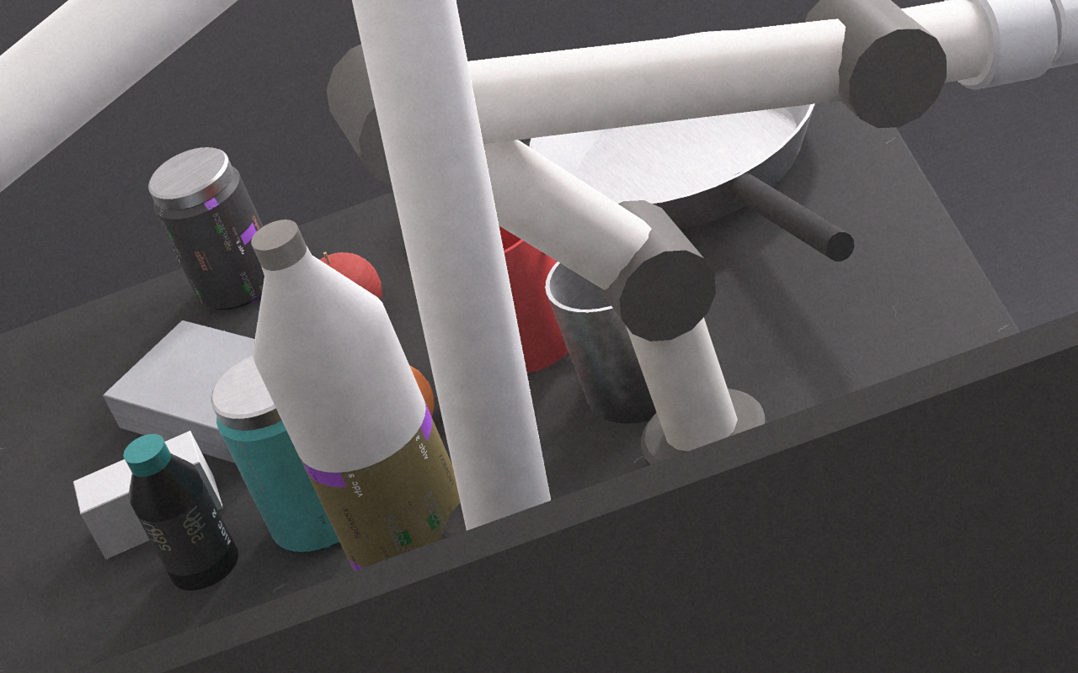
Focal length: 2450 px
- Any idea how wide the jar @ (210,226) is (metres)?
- around 0.07 m
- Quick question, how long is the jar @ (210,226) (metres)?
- around 0.13 m
